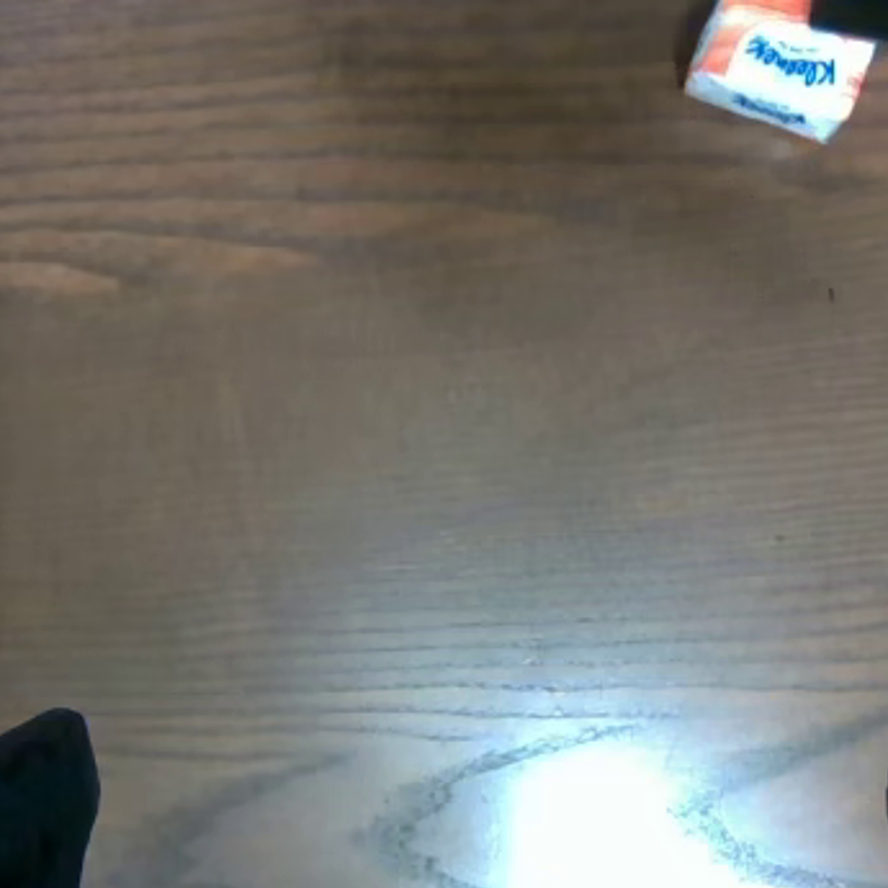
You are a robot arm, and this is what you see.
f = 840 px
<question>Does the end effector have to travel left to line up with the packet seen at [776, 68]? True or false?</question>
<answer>False.</answer>
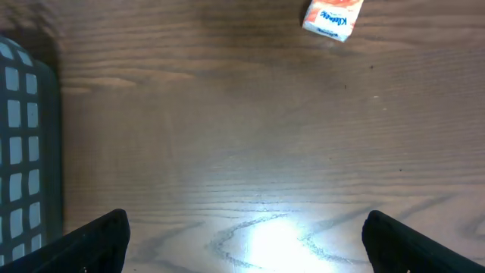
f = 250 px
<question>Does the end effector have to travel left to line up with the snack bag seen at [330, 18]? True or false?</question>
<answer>False.</answer>
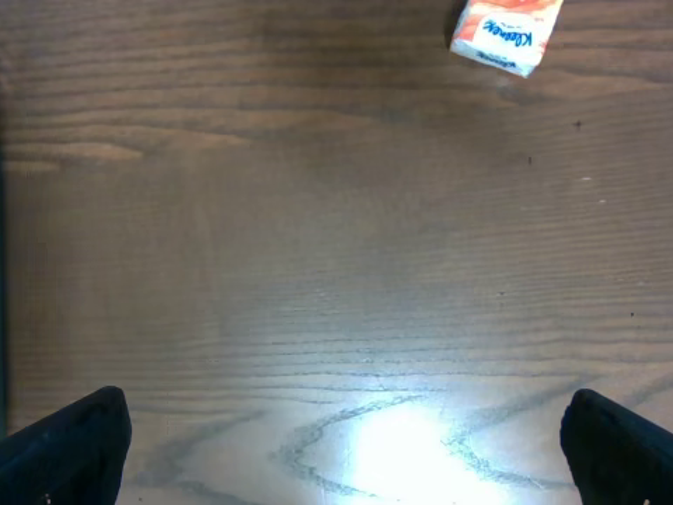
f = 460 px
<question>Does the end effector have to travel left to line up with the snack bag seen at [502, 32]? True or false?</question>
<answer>False.</answer>
